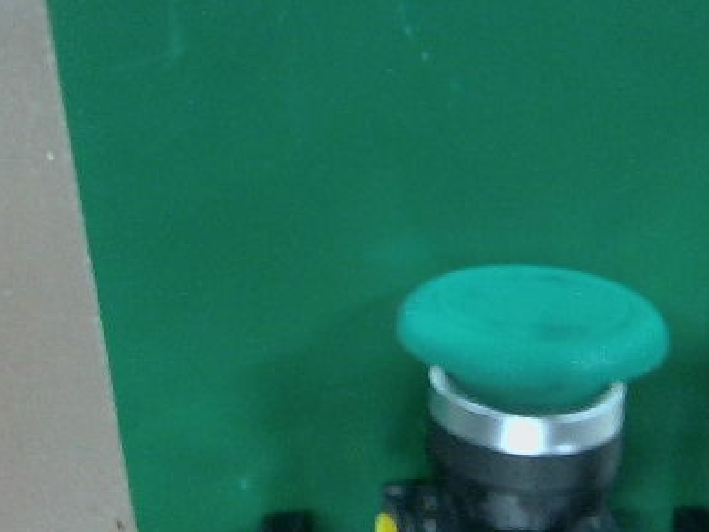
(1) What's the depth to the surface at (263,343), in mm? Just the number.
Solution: 138
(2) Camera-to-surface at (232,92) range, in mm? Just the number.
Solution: 128
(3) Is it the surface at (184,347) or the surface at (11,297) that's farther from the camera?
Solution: surface at (11,297)
